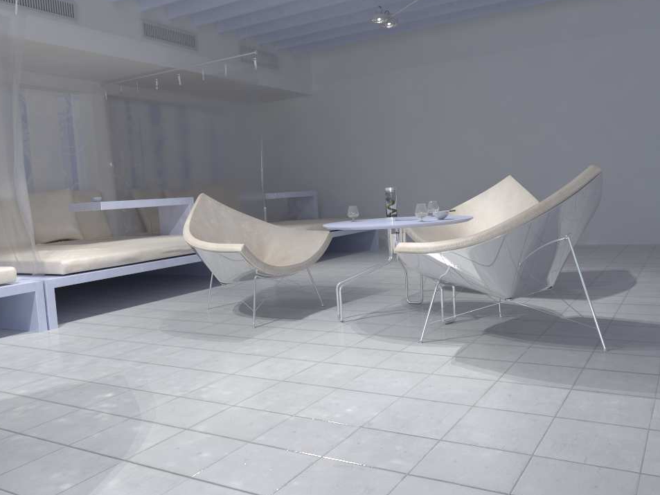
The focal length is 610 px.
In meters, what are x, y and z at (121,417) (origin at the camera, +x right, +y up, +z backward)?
(-0.70, -0.57, -2.06)

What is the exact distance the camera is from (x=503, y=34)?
265 inches

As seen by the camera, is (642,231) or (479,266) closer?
(479,266)

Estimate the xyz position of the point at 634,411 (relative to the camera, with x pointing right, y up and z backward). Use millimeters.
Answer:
(913, -493, -1857)

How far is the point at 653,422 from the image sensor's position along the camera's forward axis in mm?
1766

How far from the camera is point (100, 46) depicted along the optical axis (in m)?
5.17

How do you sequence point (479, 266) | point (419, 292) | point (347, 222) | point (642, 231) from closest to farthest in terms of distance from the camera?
point (479, 266) < point (347, 222) < point (419, 292) < point (642, 231)

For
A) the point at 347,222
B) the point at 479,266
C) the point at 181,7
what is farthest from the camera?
the point at 181,7

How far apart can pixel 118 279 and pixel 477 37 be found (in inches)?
183

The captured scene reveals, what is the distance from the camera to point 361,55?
7.64 m

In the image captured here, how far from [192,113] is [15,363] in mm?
3450

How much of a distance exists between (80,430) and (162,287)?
10.7 ft

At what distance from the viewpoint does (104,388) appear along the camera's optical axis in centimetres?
240

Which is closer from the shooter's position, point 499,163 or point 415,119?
point 499,163

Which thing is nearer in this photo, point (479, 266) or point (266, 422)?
point (266, 422)

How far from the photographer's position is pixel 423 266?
2719 millimetres

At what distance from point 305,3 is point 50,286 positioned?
3.68 metres

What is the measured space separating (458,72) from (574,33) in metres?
1.27

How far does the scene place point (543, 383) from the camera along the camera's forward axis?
7.10ft

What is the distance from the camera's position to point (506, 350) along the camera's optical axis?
8.56ft

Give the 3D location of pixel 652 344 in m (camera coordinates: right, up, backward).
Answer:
(1.34, -0.40, -2.58)

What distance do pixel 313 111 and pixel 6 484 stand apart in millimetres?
6934

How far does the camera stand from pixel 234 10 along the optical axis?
19.2 ft
